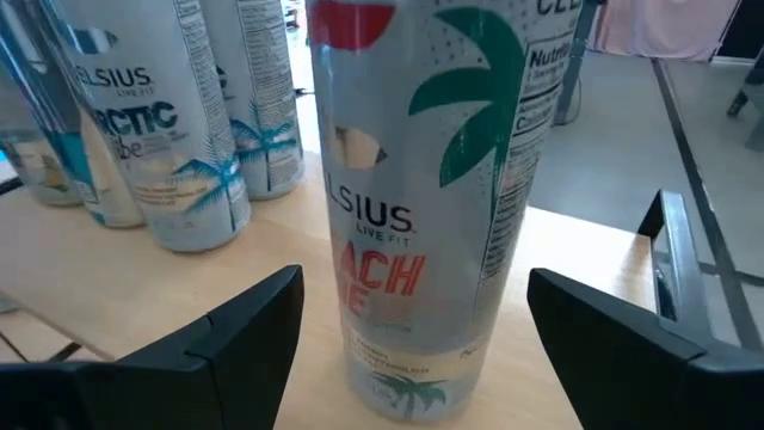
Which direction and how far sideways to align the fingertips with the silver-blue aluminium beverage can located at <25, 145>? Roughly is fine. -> Left 22cm.
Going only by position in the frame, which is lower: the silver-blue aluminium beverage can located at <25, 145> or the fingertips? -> The fingertips.
